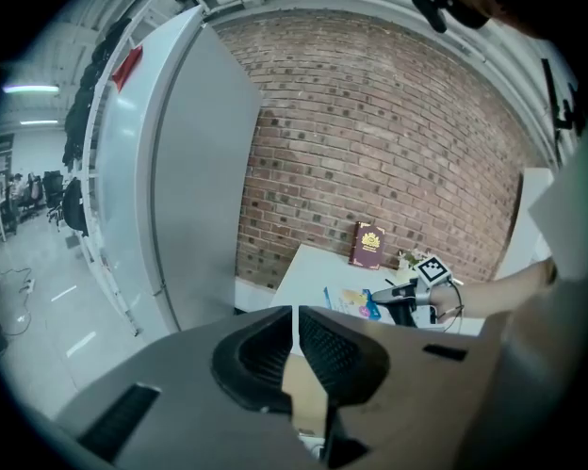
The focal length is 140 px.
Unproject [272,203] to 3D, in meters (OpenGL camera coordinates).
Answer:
(-0.120, 0.177, -0.790)

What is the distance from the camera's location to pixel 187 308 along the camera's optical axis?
0.474 meters

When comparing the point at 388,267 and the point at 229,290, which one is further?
the point at 229,290

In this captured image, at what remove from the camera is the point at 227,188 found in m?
0.587

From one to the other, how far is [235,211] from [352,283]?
659 millimetres

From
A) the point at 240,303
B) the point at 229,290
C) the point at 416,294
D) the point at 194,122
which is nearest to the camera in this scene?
the point at 416,294

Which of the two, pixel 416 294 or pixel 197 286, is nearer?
pixel 416 294

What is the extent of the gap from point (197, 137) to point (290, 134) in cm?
49.4

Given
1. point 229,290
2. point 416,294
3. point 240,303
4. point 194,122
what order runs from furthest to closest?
point 240,303 → point 229,290 → point 194,122 → point 416,294

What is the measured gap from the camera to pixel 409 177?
0.609m

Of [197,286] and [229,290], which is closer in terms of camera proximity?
[197,286]

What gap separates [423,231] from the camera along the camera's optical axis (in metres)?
0.666

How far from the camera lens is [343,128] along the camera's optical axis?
608 millimetres

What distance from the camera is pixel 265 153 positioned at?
28.17 inches

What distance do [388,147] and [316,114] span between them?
1.368ft

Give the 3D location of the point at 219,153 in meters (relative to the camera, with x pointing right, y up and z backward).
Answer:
(-0.284, 0.309, -0.459)

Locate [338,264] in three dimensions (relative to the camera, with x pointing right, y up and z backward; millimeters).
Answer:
(222, -146, -681)

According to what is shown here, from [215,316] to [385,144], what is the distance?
1.372 metres

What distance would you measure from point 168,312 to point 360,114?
122.4 cm

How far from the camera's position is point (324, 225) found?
0.772m

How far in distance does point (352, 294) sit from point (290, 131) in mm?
796

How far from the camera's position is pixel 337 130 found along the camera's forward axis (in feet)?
2.022

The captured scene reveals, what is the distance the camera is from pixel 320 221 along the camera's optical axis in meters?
0.770
